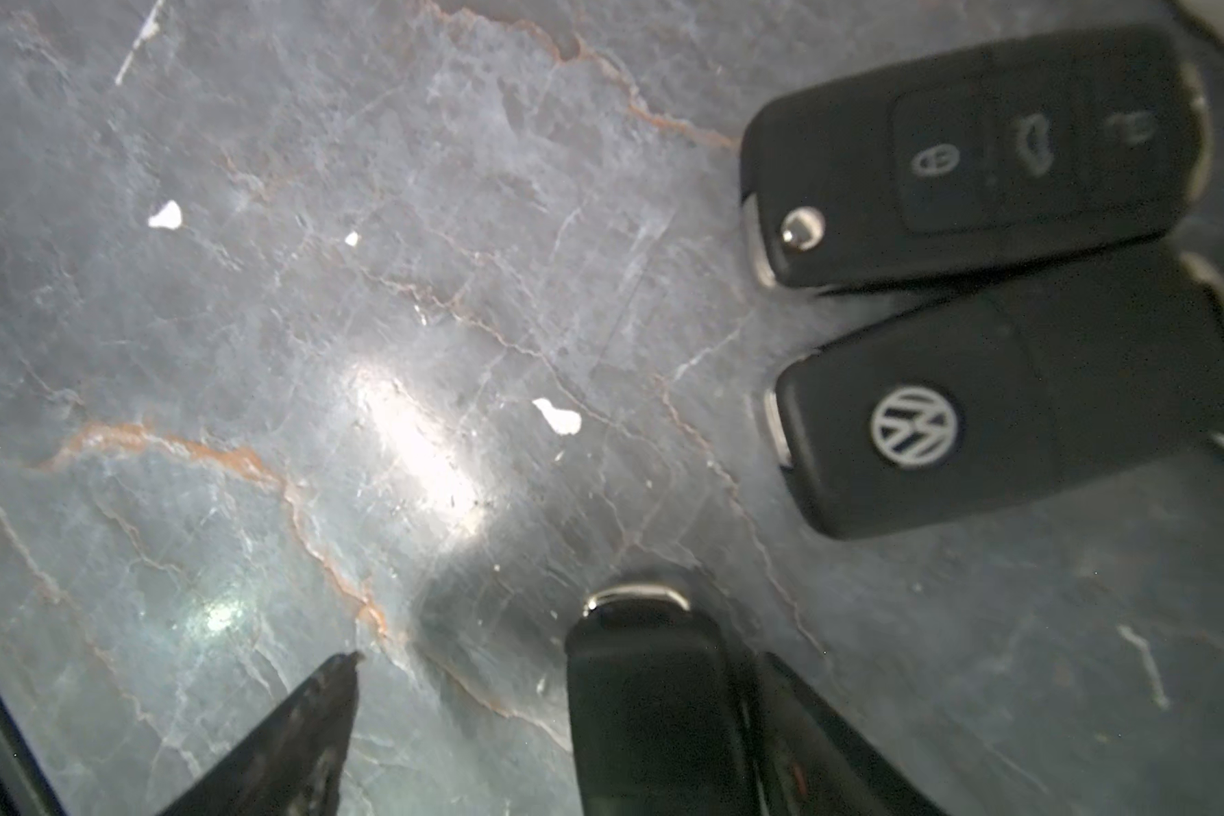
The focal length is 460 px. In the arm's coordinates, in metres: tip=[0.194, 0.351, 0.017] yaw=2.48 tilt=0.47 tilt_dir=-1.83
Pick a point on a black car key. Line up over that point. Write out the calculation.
Black car key: at (654, 706)
Spot straight below the gripper: (563, 640)
Error right in the picture ≈ 0.020 m
Error up in the picture ≈ -0.001 m
Picture right, in the arm's axes = (cos(yaw), sin(yaw)) = (cos(2.48), sin(2.48)) = (-0.789, 0.614)
Picture up, in the arm's axes = (-sin(yaw), cos(yaw)) = (-0.614, -0.789)
Move = error right × picture right + error up × picture up = 0.020 × (-0.789, 0.614) + (-0.001) × (-0.614, -0.789) = (-0.015, 0.013) m
Goal = tip + move = (0.194, 0.351) + (-0.015, 0.013) = (0.179, 0.364) m
Distance to move = √((-0.015)² + 0.013²) = 0.01985 m
Lined up before the move (within 0.02 m)? 0.01985 < 0.02, so yes
